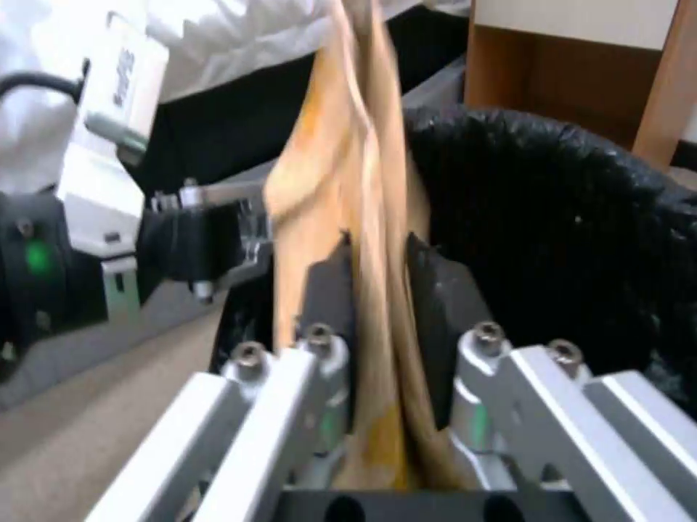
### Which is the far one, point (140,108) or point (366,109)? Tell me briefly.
Probably point (140,108).

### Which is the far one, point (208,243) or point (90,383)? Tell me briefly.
Probably point (90,383).

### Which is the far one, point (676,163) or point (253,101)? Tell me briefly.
Probably point (676,163).

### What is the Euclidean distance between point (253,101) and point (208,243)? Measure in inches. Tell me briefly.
Roughly 20.4 inches.

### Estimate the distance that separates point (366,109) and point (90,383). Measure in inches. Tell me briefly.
Close to 28.4 inches.

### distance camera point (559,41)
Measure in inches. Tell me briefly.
37.3 inches, roughly.

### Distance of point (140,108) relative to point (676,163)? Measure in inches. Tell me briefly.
Somewhere around 44.5 inches.

